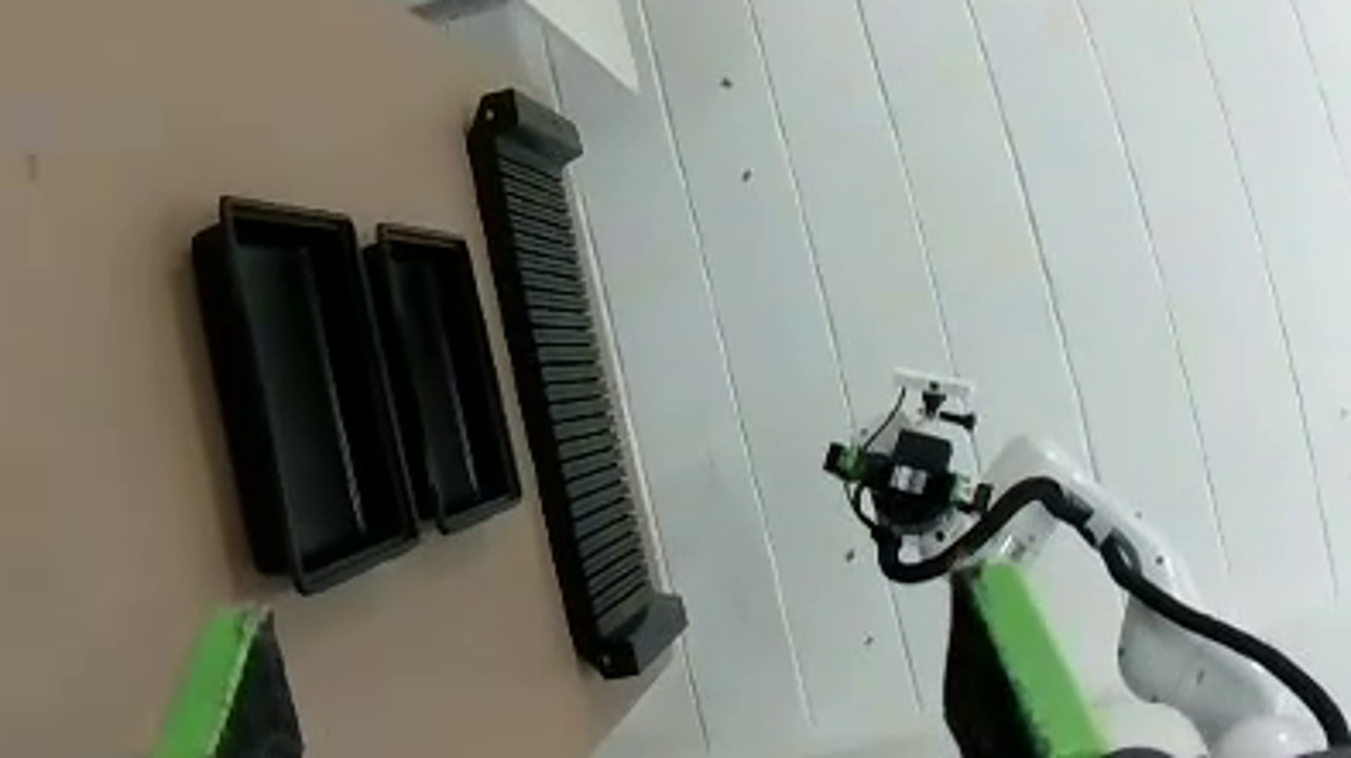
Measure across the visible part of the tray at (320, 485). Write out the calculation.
True size ≈ 19.2 cm
Edges: (263, 203), (342, 582)
Size in pixels = √((342 − 263)² + (582 − 203)²) = 387 px
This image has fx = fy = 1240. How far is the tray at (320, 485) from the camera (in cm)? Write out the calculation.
Distance from the camera = focal length × true size / size in pixels = 1240 × 19.2 / 387 = 61.5 cm
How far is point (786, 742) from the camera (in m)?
2.034
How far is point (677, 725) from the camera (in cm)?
208.5
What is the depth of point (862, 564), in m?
2.057
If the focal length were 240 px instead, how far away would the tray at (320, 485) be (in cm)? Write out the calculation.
Distance from the camera = focal length × true size / size in pixels = 240 × 19.2 / 387 = 11.9 cm
